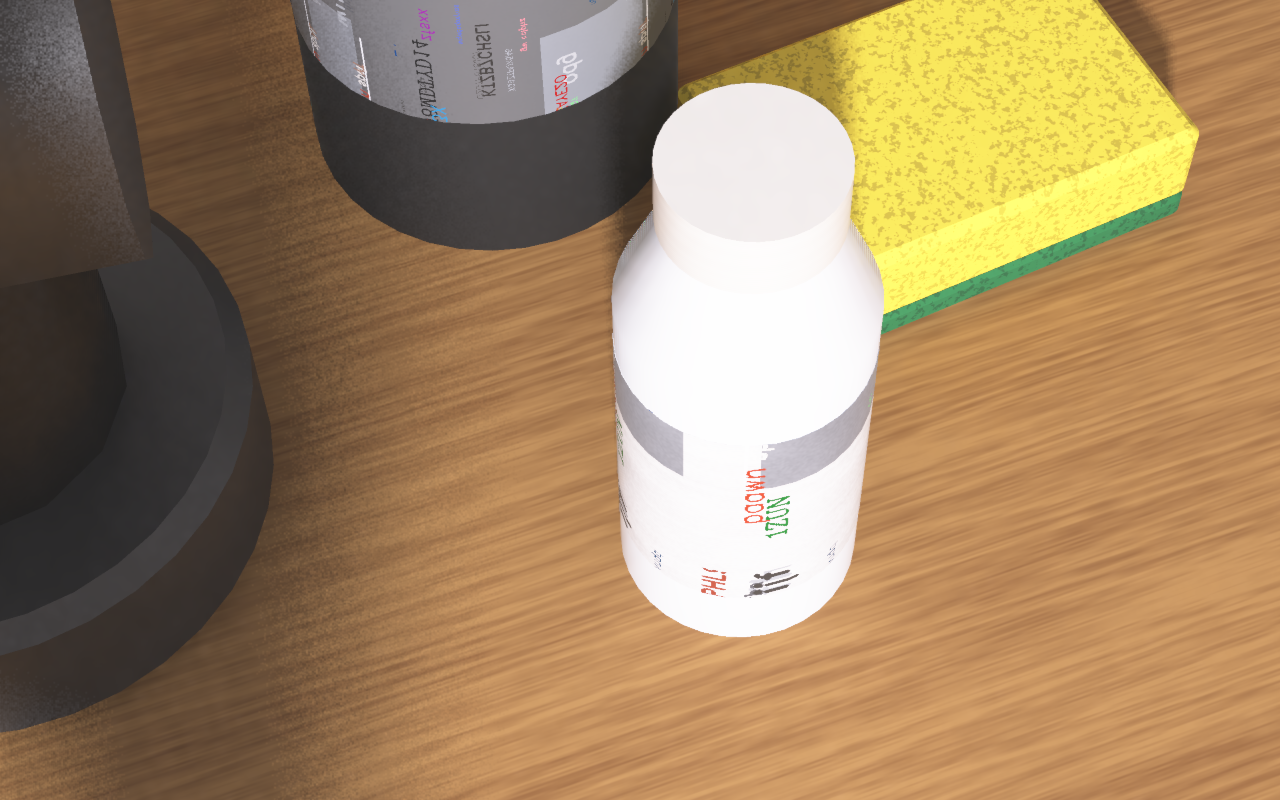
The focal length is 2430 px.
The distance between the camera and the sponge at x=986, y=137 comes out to 470 millimetres.
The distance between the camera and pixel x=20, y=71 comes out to 322 millimetres.
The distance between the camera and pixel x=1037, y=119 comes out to 472 millimetres.
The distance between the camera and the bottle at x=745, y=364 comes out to 372 millimetres.
